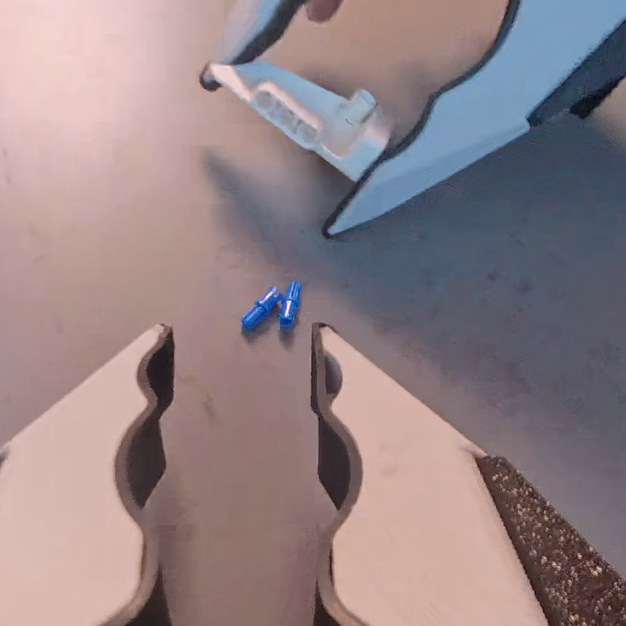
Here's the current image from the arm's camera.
The spot at (134, 484) — depth in centimeters? Approx. 8.4 centimeters
How far back from the lens is the spot at (495, 363) in centimeters? Approx. 21.4 centimeters
Which object, the spot at (45, 269) or the spot at (66, 42), has more distance to the camera? The spot at (66, 42)
Is the spot at (514, 234) nearer than 30 centimeters to the camera or not? Return a boolean. True
Depth to the spot at (250, 33), please. I need it in centimeters. Approx. 18.8 centimeters
what is distance of the spot at (355, 309) to the camera
I need it in centimeters. Approx. 20.4 centimeters
Report the point-to-point distance between the spot at (66, 42) and the spot at (45, 269). I need it in centimeters. Approx. 8.7 centimeters
